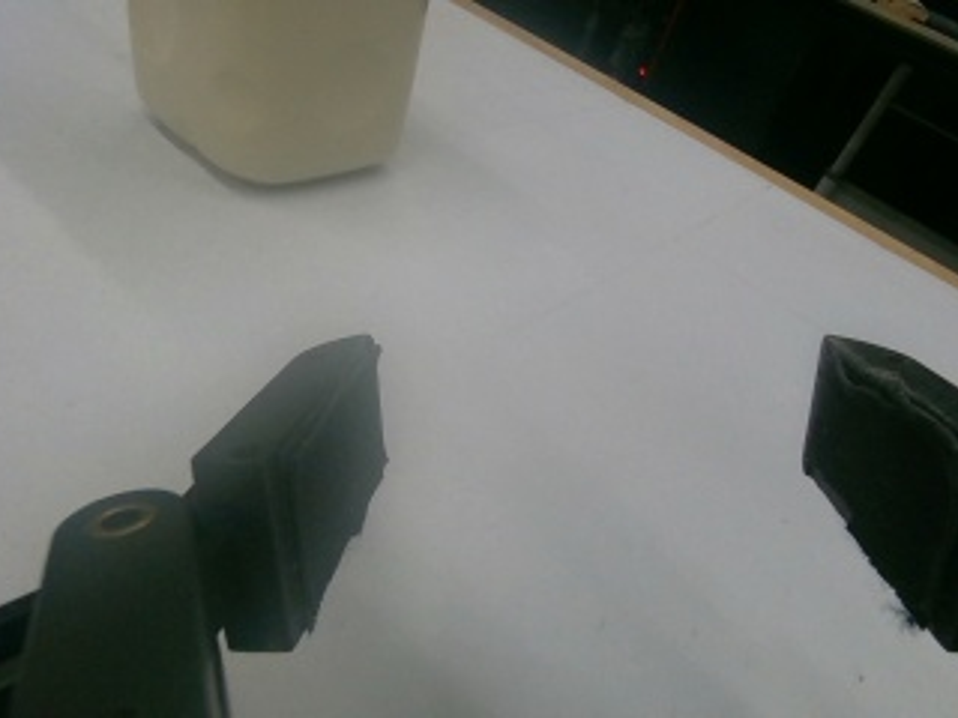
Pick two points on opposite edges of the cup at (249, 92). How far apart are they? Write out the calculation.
Actual size ~ 9.8 cm
Endpoints: (139, 92), (411, 92)
Size in the image = 411 - 139 = 272 px
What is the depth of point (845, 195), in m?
1.566
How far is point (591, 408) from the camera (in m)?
0.204
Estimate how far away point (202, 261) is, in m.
0.198
